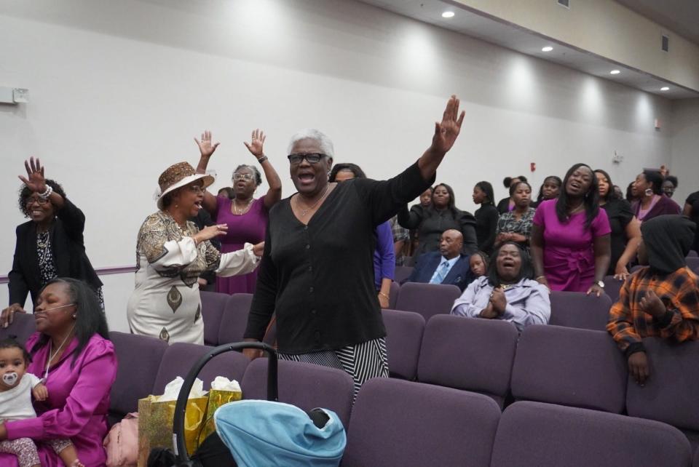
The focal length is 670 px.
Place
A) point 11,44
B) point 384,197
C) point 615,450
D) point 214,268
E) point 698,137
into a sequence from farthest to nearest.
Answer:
point 698,137
point 11,44
point 214,268
point 384,197
point 615,450

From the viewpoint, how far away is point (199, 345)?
2.70m

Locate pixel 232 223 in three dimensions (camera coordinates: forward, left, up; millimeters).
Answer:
(4266, 747, 63)

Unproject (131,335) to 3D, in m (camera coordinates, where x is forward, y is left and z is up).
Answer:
(2.93, 0.96, -0.45)

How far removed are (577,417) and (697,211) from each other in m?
4.92

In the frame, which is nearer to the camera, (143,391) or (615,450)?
(615,450)

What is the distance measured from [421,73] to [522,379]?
22.0 feet

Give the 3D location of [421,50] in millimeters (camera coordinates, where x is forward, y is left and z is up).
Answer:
(8953, -962, 2457)

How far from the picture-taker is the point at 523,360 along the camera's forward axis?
2.96 metres

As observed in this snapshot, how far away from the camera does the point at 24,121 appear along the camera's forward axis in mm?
5359

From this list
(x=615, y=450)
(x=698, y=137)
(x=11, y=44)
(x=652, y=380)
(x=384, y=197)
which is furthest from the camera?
(x=698, y=137)

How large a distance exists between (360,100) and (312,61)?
0.87 meters

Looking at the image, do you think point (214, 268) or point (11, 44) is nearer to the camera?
point (214, 268)

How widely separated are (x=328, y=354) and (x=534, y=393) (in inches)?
43.1

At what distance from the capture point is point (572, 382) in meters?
2.80

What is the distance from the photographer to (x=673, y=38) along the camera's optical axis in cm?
1295

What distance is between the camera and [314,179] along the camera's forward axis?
225 centimetres

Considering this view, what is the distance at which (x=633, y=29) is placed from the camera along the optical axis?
11.6 metres

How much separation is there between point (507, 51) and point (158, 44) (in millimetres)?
6087

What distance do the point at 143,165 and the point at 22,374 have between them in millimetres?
3931

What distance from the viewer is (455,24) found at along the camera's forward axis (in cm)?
911

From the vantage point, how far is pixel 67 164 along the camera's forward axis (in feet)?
18.4

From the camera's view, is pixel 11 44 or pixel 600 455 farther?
pixel 11 44
